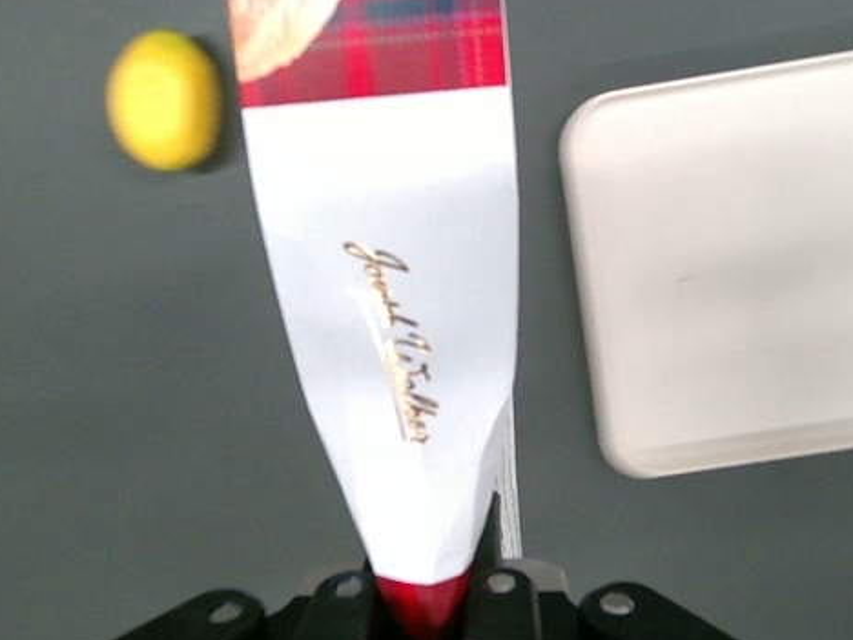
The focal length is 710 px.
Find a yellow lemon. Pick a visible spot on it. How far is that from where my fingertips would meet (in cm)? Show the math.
Where the fingertips would meet: at (435, 520), depth ≈ 16.3 cm
Yellow lemon: at (164, 101), depth ≈ 39.3 cm
Forward = object depth - fingertip depth = 39.3 - 16.3 = 23.0 cm
Right of the fingertips ≈ -16.8 cm
Down from the fingertips ≈ -16.0 cm
Straight-line distance = sqrt(forward^2 + right^2 + down^2) = sqrt(23.0^2 + (-16.8)^2 + (-16.0)^2) = 32.7 cm
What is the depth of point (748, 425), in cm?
49.4
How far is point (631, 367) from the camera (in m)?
0.481
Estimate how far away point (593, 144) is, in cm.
44.4
